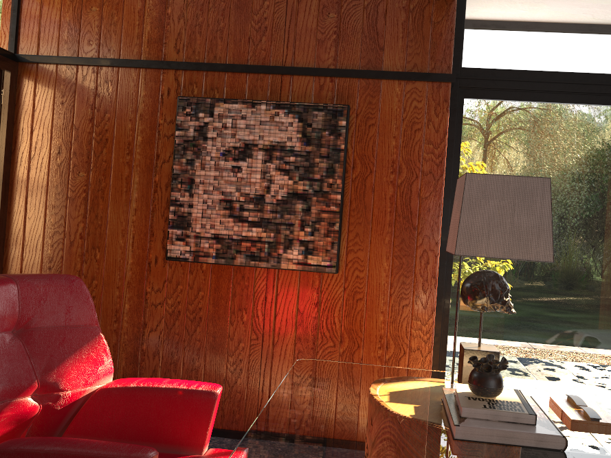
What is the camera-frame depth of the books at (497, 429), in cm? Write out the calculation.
Edges: (446, 418), (561, 433)
Real size across the view ~ 33.1 cm
Size in the image = sqrt((561 - 446)**2 + (433 - 418)**2) = 116 px
Focal length ~ 610 px
Distance from the camera = focal length * real size / size in the image = 610 * 33.1 / 116 = 174.1 cm
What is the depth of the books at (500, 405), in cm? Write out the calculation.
Edges: (455, 399), (531, 408)
Real size across the view ~ 22.0 cm
Size in the image = sqrt((531 - 455)**2 + (408 - 399)**2) = 77 px
Distance from the camera = focal length * real size / size in the image = 610 * 22.0 / 77 = 174.3 cm
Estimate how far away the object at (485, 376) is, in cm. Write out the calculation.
Edges: (489, 353), (489, 397)
Real size across the view ~ 12.6 cm
Size in the image = 397 - 353 = 44 px
Distance from the camera = focal length * real size / size in the image = 610 * 12.6 / 44 = 174.7 cm
